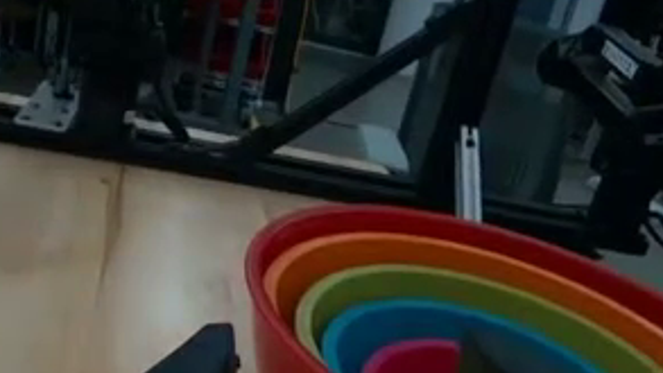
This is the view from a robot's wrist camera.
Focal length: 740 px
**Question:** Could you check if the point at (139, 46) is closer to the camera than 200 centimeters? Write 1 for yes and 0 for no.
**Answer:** 1

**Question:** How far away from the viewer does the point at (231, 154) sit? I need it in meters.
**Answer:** 0.776

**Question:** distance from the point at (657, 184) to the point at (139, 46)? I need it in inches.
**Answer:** 23.2

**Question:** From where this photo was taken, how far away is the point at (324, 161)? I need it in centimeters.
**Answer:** 88.8

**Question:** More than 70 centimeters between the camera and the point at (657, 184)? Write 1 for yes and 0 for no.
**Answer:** 1

